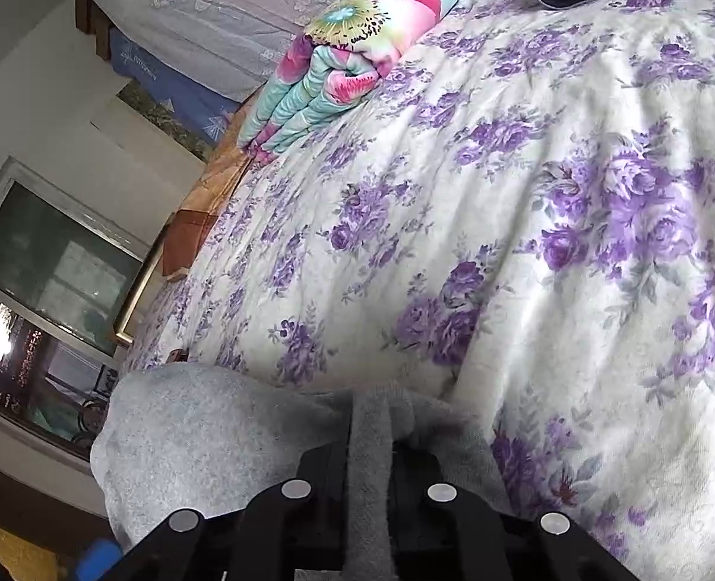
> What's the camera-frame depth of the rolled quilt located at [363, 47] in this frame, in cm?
31.3cm, roughly.
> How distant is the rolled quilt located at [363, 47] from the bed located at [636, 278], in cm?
Roughly 34.5cm.
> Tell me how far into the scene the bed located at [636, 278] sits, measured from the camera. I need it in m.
Estimated at 0.081m.
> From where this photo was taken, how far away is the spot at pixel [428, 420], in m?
Estimated at 0.102m.
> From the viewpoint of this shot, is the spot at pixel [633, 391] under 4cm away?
no
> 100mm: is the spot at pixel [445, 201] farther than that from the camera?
yes
